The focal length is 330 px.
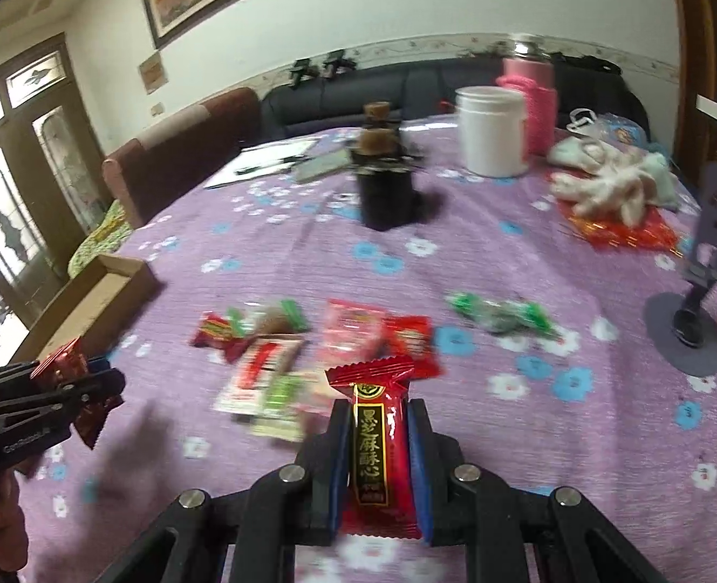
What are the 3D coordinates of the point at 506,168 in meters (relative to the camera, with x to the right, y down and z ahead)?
(0.174, -0.152, 0.350)

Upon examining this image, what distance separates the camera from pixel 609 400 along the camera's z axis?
0.429ft

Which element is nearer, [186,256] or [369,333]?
[369,333]

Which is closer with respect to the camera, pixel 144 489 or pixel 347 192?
pixel 144 489

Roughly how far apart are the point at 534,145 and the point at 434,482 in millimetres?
449

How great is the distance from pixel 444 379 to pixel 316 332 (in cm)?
9.7

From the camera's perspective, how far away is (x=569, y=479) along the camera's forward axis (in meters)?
0.118

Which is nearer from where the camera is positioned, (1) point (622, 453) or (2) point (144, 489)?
(1) point (622, 453)

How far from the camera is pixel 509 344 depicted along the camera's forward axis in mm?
189

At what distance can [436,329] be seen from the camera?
21.1cm

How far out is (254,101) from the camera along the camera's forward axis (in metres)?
1.675

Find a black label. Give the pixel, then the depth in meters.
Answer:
(373, 445), 0.098 meters

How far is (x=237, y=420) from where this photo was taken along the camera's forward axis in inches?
7.51

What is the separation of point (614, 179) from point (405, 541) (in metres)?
0.346

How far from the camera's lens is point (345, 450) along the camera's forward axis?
0.281 feet

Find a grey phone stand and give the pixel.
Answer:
(705,292)

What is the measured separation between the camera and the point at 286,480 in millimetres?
69

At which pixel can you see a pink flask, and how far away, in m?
(534, 103), 0.341 m

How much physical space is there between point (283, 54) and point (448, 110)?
112.4cm

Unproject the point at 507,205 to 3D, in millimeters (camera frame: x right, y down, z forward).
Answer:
(146, -88, 298)
